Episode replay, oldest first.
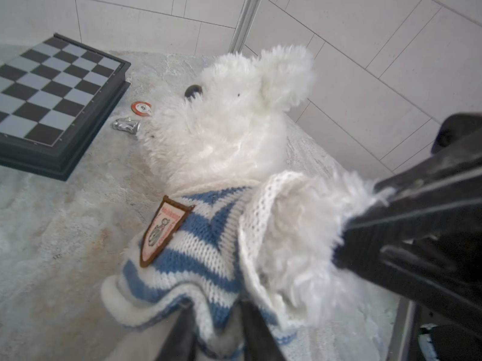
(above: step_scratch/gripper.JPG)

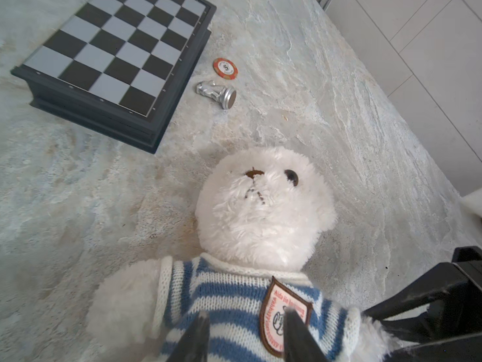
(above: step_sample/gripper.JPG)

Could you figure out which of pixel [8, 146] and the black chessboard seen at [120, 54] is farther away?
the black chessboard seen at [120, 54]
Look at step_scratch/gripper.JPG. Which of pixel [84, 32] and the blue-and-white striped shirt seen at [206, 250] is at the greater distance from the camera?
pixel [84, 32]
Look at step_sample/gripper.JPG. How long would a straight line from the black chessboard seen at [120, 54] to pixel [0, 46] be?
approximately 124 mm
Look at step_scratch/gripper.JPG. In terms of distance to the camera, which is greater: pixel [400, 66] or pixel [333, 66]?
pixel [333, 66]
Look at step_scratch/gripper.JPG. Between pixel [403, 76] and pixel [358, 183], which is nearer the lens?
pixel [358, 183]
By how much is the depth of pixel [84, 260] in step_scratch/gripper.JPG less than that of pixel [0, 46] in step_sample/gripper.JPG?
62 mm
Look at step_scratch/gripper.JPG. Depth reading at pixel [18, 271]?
approximately 159 mm
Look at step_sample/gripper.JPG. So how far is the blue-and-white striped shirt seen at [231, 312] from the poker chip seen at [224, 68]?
approximately 332 mm
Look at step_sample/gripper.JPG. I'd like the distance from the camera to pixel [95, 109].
approximately 215 mm
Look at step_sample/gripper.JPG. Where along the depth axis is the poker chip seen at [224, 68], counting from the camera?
approximately 360 mm
